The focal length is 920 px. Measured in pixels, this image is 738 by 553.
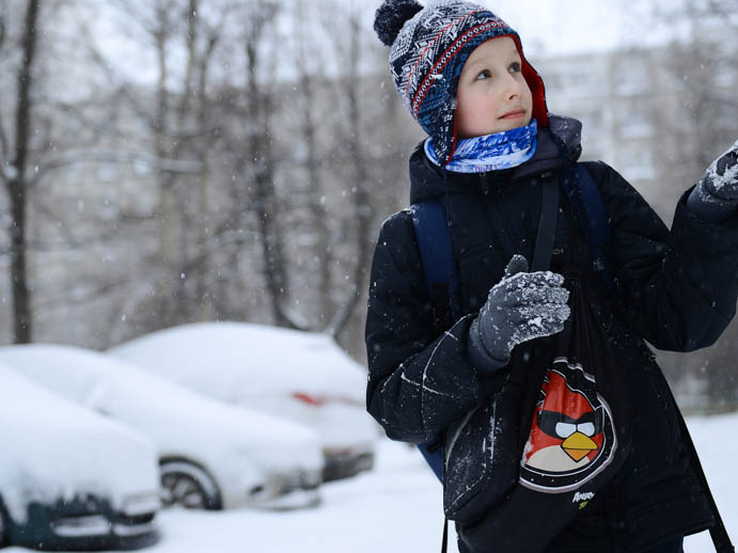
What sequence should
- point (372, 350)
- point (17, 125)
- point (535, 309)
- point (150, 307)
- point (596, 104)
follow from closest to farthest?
point (535, 309), point (372, 350), point (17, 125), point (150, 307), point (596, 104)

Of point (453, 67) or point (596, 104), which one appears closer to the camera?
point (453, 67)

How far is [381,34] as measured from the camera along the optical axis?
7.47ft

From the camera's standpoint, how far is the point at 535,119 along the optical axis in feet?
6.81

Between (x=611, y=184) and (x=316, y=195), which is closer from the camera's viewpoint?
(x=611, y=184)

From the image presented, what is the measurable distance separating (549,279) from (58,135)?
52.7 feet

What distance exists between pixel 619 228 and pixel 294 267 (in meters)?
19.2

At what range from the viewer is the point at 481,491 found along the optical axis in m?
1.66

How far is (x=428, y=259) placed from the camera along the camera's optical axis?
1.87 metres

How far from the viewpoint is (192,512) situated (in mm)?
7531

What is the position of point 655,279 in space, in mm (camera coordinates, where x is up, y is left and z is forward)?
(-5, -558, 1797)

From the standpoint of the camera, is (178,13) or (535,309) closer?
(535,309)

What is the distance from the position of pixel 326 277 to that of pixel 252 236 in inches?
117

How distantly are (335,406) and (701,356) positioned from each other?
29.6 metres

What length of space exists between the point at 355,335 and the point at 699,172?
10606 millimetres

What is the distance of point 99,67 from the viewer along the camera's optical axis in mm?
15480

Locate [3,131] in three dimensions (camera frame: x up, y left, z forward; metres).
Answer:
(1.95, 4.93, 12.36)

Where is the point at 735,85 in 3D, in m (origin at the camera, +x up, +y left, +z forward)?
(4.64, -8.91, 22.35)

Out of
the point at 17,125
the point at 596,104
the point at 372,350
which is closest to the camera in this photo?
the point at 372,350

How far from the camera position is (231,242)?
16.3m

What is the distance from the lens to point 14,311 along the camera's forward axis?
1165cm

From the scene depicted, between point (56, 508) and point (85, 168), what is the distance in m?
41.7

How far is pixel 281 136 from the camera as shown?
62.3 feet
